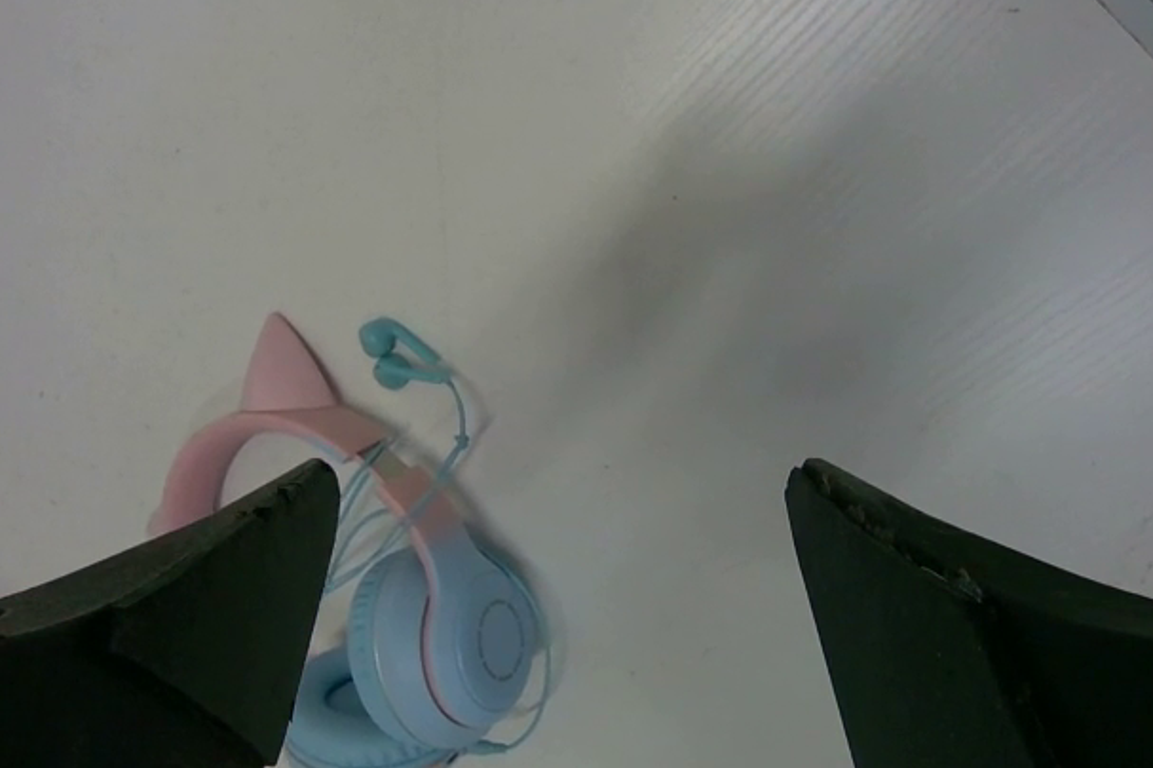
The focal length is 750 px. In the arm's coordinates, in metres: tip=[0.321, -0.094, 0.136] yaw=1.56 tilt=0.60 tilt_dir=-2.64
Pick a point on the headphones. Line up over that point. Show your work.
Headphones: pixel (420, 607)
Where the gripper would land: (690, 294)
Offset right in the picture ≈ -0.095 m
Offset up in the picture ≈ -0.123 m
Picture right, in the arm's axes = (cos(yaw), sin(yaw)) = (cos(1.56), sin(1.56)) = (0.011, 1.000)
Picture up, in the arm's axes = (-sin(yaw), cos(yaw)) = (-1.000, 0.011)
Move = offset right * picture right + offset up * picture up = -0.095 * (0.011, 1.000) + (-0.123) * (-1.000, 0.011) = (0.122, -0.096) m
Goal = tip + move = (0.321, -0.094) + (0.122, -0.096) = (0.443, -0.190) m
Length of the move = sqrt(0.122^2 + (-0.096)^2) = 0.155 m
Lined up already (within 0.02 m)? 0.155 >= 0.02, so no
